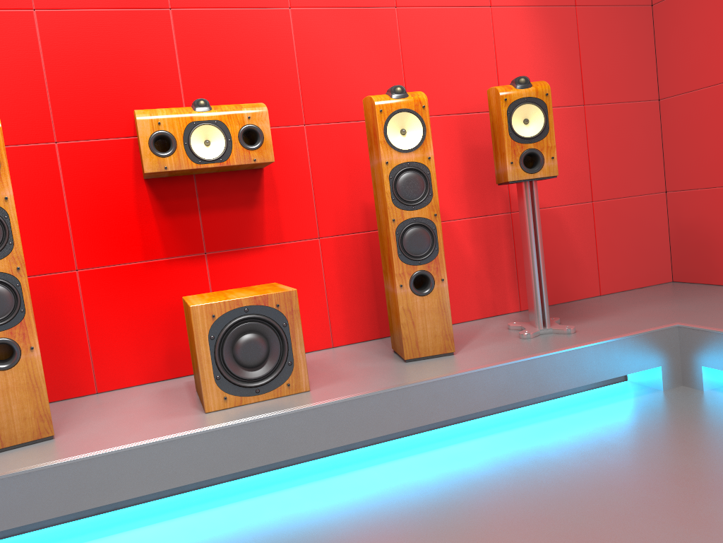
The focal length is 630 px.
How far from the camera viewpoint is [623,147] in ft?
10.9

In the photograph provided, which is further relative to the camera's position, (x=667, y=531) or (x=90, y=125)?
(x=90, y=125)

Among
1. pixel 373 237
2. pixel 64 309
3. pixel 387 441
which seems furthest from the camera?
pixel 373 237

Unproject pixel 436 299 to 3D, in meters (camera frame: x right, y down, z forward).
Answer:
(0.29, 0.11, 2.41)

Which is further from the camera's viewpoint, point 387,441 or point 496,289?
point 496,289

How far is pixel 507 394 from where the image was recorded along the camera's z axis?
2239 mm

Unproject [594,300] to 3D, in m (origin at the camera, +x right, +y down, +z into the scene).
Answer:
(1.20, 0.15, 3.22)

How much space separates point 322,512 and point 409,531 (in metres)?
0.29

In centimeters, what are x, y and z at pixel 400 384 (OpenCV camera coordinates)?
(13, 38, 211)

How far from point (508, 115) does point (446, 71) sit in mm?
605

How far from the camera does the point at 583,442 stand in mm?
2079

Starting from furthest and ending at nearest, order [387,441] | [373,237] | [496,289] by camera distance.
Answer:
[496,289] > [373,237] > [387,441]

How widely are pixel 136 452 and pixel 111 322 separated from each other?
2.77 ft

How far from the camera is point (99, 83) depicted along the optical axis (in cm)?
246

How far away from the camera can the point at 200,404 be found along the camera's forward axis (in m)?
2.18

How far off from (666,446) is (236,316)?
1.43m

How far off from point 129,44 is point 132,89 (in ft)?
0.57

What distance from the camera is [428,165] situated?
2.37 metres

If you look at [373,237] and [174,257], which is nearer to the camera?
[174,257]

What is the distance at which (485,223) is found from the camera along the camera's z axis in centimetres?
308

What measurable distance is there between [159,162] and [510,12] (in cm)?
186

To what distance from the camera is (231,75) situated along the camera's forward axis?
2631mm

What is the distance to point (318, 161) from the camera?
2.78 metres
